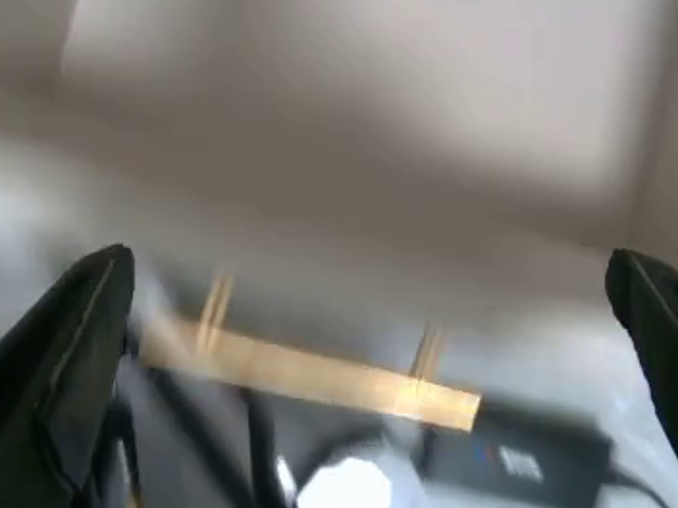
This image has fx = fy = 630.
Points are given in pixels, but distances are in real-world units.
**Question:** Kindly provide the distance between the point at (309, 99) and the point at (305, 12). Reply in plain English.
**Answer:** Somewhere around 48 mm.

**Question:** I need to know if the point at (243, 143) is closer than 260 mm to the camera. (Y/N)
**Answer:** N

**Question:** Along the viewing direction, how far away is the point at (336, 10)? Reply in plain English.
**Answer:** Estimated at 362 mm.

